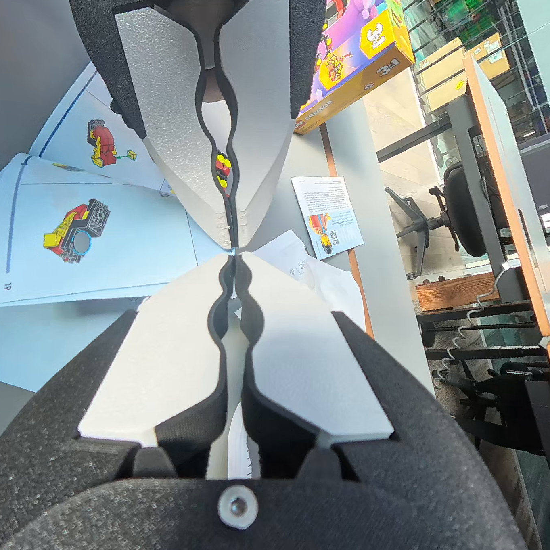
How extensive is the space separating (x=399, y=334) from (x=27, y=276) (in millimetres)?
501

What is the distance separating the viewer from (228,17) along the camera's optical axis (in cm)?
11.7

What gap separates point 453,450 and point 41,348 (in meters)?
0.20

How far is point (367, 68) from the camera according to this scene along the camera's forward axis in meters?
0.34

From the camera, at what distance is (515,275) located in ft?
4.93

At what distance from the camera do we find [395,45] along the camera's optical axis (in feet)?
1.06

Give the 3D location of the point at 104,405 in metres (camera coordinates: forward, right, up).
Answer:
(0.063, -0.036, -0.027)

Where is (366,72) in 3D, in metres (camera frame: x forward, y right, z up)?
(0.349, 0.088, 0.205)

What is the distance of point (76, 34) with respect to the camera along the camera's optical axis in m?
0.23

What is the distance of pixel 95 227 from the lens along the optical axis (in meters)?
0.14

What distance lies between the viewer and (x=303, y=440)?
6.6 cm

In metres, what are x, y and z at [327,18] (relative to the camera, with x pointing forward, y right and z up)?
(0.363, 0.051, 0.273)

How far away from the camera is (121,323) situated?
0.278 feet

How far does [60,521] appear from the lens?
0.141 ft
